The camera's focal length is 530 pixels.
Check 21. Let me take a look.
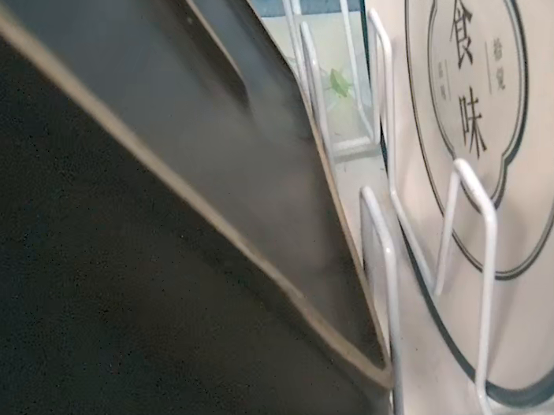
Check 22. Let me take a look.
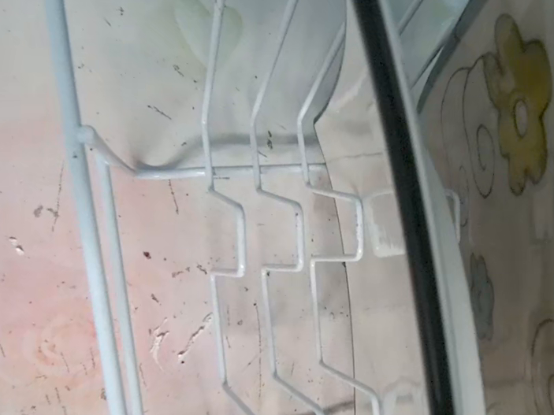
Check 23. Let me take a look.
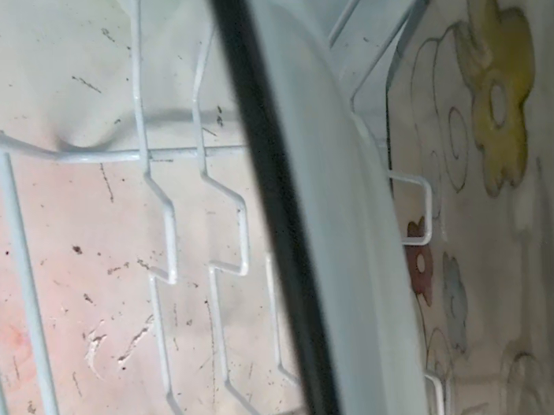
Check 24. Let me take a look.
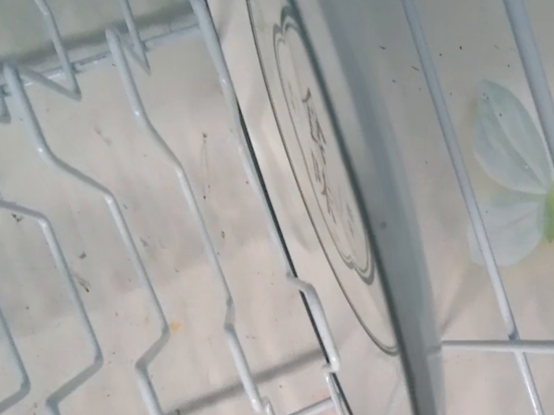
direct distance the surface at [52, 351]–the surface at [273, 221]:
10 cm.
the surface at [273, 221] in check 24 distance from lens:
24 cm.
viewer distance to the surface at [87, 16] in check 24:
25 cm.
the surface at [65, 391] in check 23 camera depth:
25 cm.
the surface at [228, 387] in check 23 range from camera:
27 cm.
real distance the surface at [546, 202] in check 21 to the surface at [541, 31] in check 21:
3 cm.
